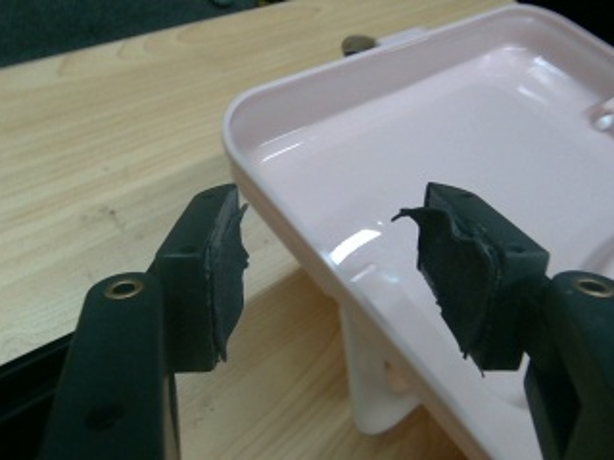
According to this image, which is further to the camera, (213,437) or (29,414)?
(213,437)

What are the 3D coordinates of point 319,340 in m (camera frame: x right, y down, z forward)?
(0.006, 0.058, 0.221)

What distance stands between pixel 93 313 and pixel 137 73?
10.46 inches

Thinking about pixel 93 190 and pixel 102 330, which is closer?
pixel 102 330

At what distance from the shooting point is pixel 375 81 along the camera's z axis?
188mm

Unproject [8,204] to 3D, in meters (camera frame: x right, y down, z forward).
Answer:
(-0.158, -0.014, 0.217)

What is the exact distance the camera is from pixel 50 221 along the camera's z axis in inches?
8.59

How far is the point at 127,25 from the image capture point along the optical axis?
1265mm

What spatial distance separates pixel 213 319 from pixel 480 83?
20.2 centimetres

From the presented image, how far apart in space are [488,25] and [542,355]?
202 millimetres

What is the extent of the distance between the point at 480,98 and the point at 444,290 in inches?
6.23

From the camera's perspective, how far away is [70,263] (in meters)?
0.210

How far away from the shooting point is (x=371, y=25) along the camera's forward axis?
388 mm

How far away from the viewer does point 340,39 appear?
1.201ft

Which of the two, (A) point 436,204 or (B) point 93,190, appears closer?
(A) point 436,204

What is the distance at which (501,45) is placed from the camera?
22.9cm

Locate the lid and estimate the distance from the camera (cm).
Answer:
(490, 123), 20.5 cm

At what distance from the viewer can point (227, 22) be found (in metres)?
0.340
